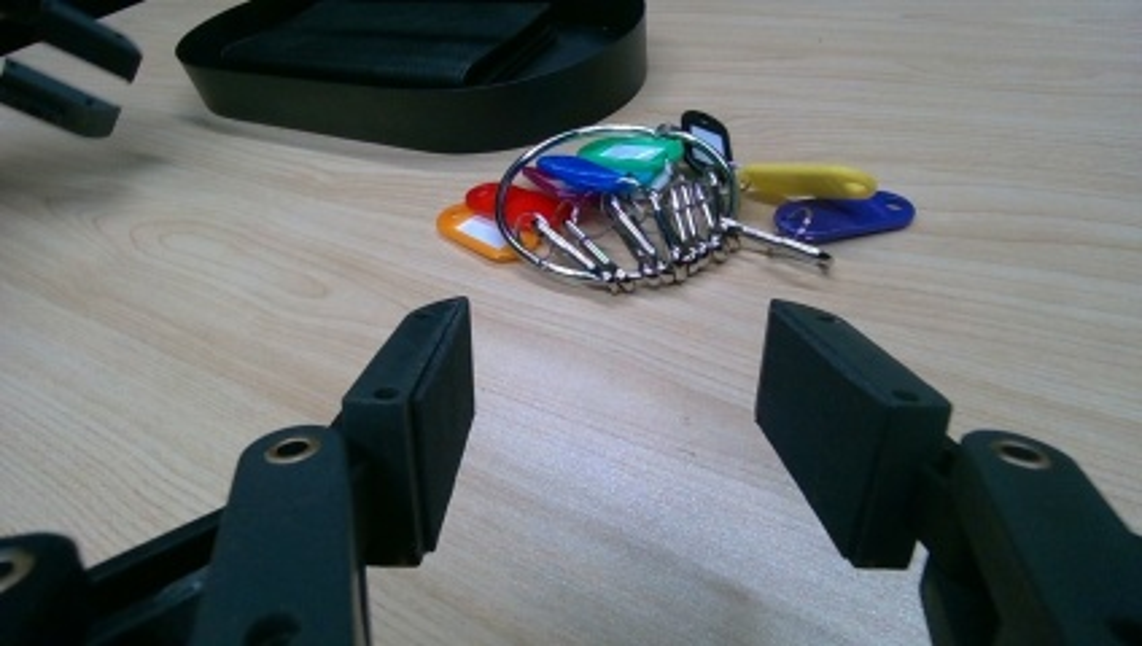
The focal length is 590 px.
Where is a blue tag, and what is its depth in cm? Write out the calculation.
Location: (814, 222)
Edge pixels: (777, 225), (914, 211)
Size in the image = √((914 - 777)² + (225 - 211)²) = 138 px
True size ≈ 4.7 cm
Depth = focal length × true size / size in the image = 590 × 4.7 / 138 = 20.1 cm
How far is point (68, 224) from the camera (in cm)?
26.8
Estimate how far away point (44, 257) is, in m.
0.251
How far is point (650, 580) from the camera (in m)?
0.126
